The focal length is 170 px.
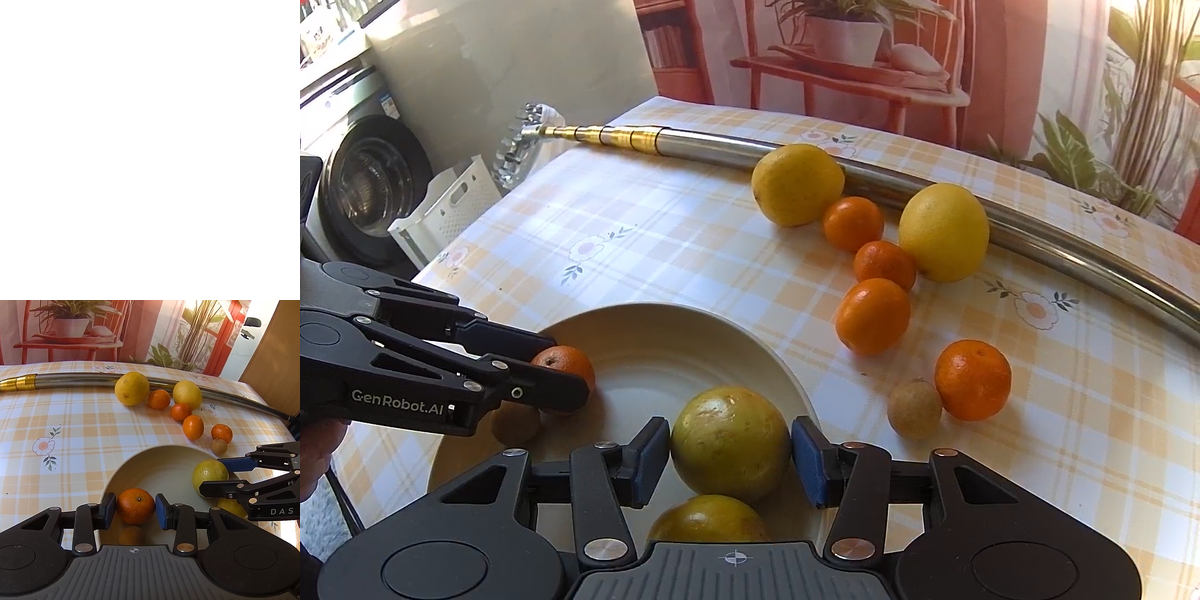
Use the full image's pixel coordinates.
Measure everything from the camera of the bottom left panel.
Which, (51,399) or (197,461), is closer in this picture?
(197,461)

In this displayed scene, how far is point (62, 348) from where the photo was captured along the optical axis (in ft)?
1.789

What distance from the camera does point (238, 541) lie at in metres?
0.059

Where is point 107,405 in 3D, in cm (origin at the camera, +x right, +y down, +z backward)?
(-6.9, -7.5, -27.3)

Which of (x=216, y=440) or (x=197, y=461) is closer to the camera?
(x=197, y=461)

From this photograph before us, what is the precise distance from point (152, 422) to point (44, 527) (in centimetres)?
23.4

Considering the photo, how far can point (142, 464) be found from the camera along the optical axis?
19.4cm

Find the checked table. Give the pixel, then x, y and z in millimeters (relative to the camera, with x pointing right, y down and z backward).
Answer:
(22, 420), at (-191, -48, -208)

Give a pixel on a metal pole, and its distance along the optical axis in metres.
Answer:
[82, 378], 0.271 metres

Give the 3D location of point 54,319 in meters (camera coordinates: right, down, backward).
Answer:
(-0.340, -0.499, -0.433)

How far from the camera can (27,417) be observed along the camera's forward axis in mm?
213

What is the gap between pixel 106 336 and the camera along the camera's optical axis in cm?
56.0

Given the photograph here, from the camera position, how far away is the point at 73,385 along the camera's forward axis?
27.4cm

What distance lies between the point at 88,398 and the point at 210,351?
0.662 meters

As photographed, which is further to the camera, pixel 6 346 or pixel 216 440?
pixel 6 346

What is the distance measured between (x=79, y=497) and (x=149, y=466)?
0.287ft

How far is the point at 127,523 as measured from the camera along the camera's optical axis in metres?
0.142

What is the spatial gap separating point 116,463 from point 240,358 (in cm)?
116.8

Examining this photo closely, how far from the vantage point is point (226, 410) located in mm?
382

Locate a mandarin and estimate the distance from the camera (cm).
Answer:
[135, 505], 13.8 cm

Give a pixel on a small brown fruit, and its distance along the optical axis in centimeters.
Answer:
(218,446), 25.8 centimeters
